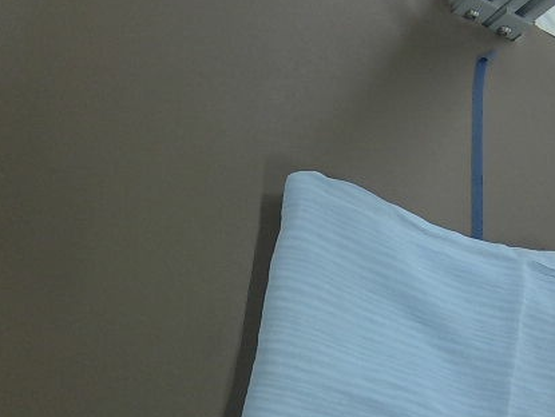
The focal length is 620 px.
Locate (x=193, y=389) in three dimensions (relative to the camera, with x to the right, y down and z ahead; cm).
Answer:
(-4.2, 8.9, 30.3)

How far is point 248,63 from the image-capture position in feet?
1.265

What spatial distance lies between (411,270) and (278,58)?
0.515 ft

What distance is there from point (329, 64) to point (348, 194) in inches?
3.66

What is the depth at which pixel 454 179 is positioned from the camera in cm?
42.6

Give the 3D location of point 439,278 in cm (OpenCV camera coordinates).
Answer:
(10.3, 4.5, 39.1)

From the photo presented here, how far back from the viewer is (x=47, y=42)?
0.334m

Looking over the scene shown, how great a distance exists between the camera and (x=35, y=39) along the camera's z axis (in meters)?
0.332

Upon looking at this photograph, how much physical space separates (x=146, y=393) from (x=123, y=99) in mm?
156

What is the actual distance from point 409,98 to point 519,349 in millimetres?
184

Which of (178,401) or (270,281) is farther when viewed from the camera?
(270,281)

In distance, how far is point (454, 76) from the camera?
46.0 cm

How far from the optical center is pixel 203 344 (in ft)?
1.029

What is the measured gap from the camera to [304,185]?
1.179ft

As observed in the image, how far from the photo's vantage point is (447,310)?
0.385 m

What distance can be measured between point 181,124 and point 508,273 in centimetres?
23.8

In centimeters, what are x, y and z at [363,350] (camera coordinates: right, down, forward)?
(4.9, 8.2, 35.1)

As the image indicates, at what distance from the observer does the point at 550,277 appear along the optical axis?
43.2 centimetres

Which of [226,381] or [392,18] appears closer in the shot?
[226,381]

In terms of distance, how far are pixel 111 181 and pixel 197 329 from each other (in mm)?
88

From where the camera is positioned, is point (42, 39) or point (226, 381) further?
point (42, 39)

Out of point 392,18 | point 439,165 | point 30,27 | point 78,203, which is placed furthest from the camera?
point 392,18

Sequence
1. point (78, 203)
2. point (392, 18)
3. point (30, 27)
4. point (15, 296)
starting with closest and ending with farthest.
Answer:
point (15, 296) → point (78, 203) → point (30, 27) → point (392, 18)
